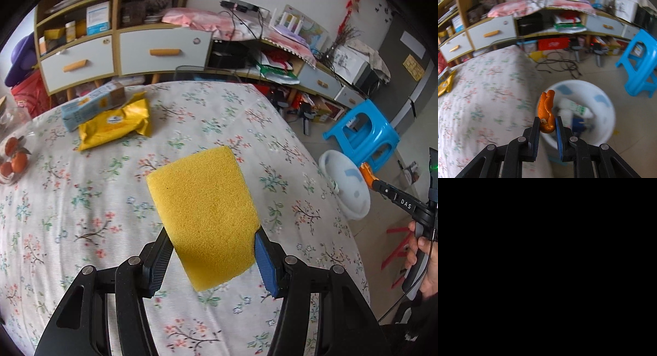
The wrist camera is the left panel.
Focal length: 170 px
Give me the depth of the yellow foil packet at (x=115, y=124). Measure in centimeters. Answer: 21.0 cm
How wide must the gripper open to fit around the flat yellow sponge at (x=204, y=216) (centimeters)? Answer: 5.6 cm
